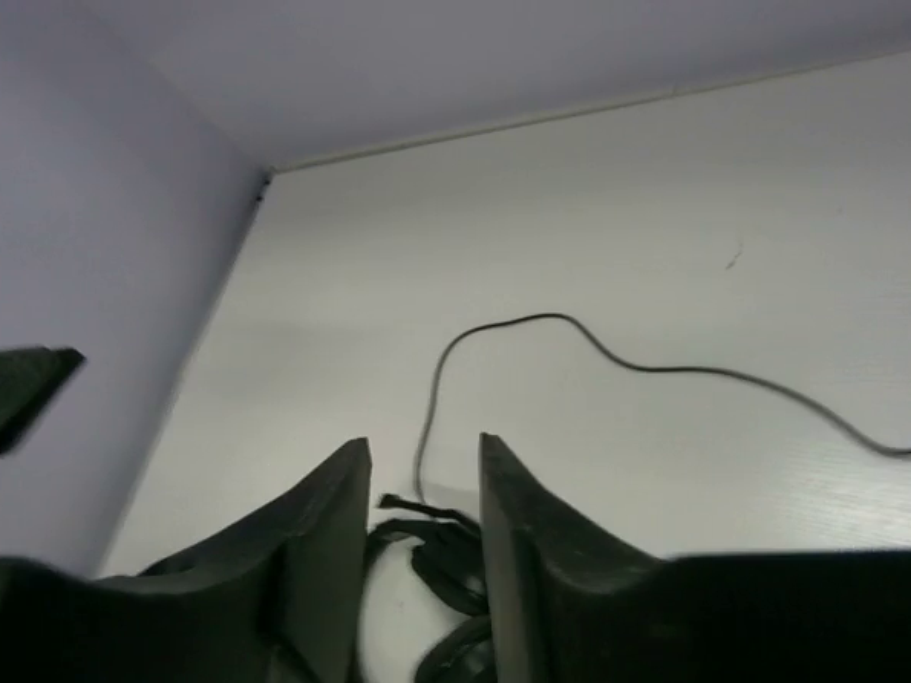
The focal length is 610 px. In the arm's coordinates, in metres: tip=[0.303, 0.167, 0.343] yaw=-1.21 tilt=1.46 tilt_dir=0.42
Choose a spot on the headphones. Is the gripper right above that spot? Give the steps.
Headphones: at (446, 570)
Going straight down, the gripper lands at: (684, 635)
Error right in the image ≈ -0.138 m
Error up in the image ≈ 0.048 m
Image right, in the arm's axes = (cos(yaw), sin(yaw)) = (cos(-1.21), sin(-1.21)) = (0.353, -0.936)
Image up, in the arm's axes = (-sin(yaw), cos(yaw)) = (0.936, 0.353)
Move = error right · image right + error up · image up = -0.138 · (0.353, -0.936) + 0.048 · (0.936, 0.353) = (-0.004, 0.146) m
Goal = tip + move = (0.303, 0.167) + (-0.004, 0.146) = (0.299, 0.313) m
Distance to move = √((-0.004)² + 0.146²) = 0.146 m
Lined up (within 0.02 m)? 0.146 ≥ 0.02, so no
